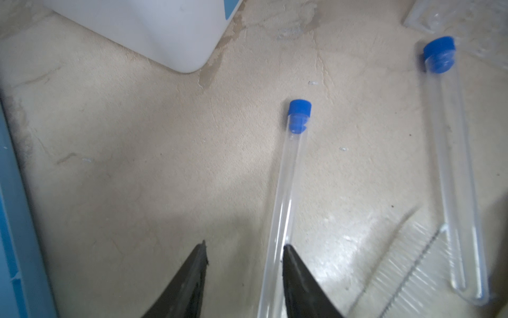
Suppose the blue lid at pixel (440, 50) stays put and the test tube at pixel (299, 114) gets nudged toward it. Seen from the camera, does the test tube slide left or right? Answer: right
Which half of the photo, left or right, would you crop off to keep the blue lid? Answer: left
A caption banner slides in from one edge of the photo. From which edge, top or bottom, must it come to cover the blue lid before the test tube? Answer: top
